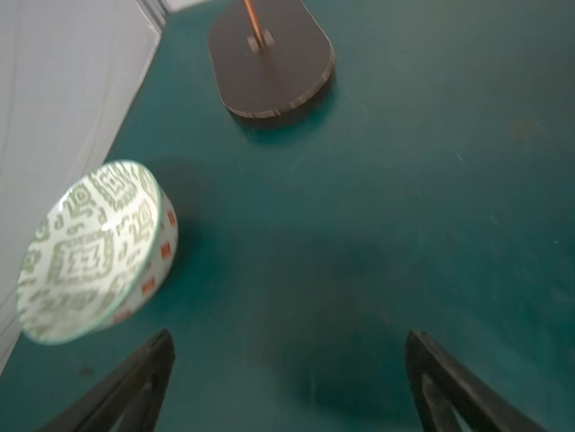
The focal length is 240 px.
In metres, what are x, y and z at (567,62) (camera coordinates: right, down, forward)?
(0.200, -0.102, 0.167)

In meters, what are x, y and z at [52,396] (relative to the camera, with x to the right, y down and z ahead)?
(-0.182, 0.130, 0.192)

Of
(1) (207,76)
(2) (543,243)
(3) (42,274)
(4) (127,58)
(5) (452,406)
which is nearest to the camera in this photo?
(5) (452,406)

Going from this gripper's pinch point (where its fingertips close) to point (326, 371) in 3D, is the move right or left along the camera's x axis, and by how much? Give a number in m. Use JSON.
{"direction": "right", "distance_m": 0.022}

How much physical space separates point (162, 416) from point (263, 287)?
0.327 ft

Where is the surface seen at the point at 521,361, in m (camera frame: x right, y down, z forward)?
(0.116, 0.067, 0.120)

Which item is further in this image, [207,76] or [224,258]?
[207,76]

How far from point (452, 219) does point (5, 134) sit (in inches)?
16.92

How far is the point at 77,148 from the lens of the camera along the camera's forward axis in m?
0.316

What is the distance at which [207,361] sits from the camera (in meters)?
0.167

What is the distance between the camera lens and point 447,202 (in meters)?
0.158

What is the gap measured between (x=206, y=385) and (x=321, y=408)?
75 millimetres

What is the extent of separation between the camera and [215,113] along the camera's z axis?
26.3cm

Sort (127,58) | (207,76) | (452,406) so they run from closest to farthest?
(452,406), (207,76), (127,58)

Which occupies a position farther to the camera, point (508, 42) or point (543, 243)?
point (508, 42)

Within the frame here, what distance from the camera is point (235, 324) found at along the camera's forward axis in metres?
0.171

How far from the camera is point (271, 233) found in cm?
18.9

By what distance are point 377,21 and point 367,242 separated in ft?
0.728

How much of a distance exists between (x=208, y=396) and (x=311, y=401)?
6.7 centimetres

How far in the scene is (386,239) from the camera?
6.34 inches

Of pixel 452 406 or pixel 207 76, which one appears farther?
pixel 207 76

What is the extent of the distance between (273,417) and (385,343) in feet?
0.251

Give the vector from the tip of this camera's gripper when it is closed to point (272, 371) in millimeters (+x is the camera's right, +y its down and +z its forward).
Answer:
(-10, 42, 56)

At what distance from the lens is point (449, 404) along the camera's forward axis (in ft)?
0.262

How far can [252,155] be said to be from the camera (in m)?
0.225

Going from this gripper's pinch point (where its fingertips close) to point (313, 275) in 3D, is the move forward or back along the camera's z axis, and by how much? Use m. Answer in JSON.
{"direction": "forward", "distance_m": 0.070}

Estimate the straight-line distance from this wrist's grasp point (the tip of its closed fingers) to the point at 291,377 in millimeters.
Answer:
67
